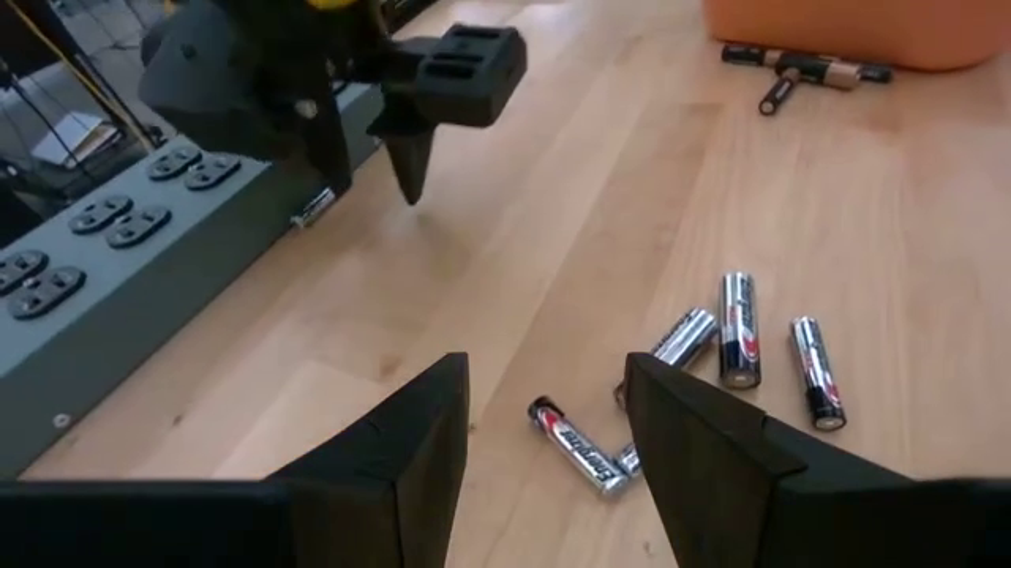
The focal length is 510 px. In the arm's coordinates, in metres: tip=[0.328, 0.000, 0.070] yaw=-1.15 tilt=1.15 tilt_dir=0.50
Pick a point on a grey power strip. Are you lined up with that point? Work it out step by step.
Grey power strip: pixel (95, 237)
Going straight down, the gripper lands at: (584, 528)
Gap right in the image ≈ -0.244 m
Gap up in the image ≈ 0.150 m
Image right, in the arm's axes = (cos(yaw), sin(yaw)) = (cos(-1.15), sin(-1.15)) = (0.408, -0.913)
Image up, in the arm's axes = (-sin(yaw), cos(yaw)) = (0.913, 0.408)
Move = gap right × image right + gap up × image up = -0.244 × (0.408, -0.913) + 0.150 × (0.913, 0.408) = (0.037, 0.284) m
Goal = tip + move = (0.328, 0.000) + (0.037, 0.284) = (0.365, 0.284) m
Distance to move = √(0.037² + 0.284²) = 0.286 m
Lined up (within 0.02 m)? 0.286 ≥ 0.02, so no
